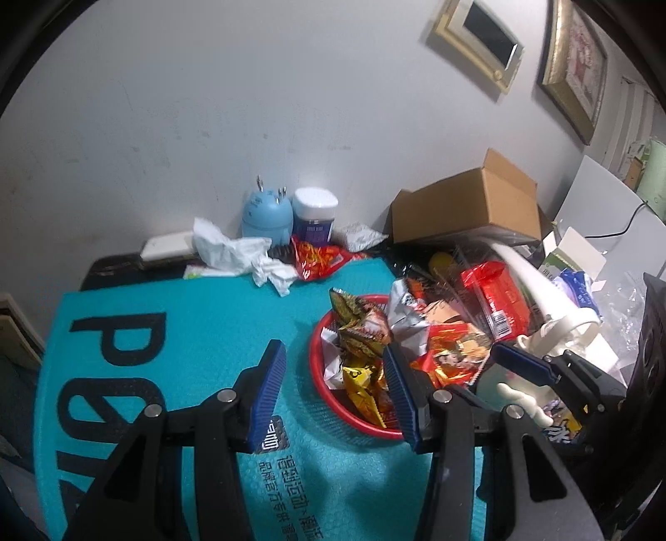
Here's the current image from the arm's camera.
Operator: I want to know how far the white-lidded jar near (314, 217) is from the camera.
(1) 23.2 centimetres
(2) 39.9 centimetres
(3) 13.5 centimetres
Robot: 2
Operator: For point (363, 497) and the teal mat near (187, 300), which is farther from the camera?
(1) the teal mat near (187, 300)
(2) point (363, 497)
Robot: 1
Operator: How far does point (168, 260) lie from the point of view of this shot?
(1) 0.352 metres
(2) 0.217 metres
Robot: 1
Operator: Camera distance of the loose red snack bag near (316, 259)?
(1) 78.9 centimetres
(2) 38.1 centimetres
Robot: 2
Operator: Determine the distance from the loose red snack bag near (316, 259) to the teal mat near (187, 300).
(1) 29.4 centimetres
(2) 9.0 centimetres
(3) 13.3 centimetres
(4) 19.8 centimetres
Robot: 4
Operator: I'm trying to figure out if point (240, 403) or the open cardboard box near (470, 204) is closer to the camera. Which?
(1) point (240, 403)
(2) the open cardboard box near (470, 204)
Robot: 1
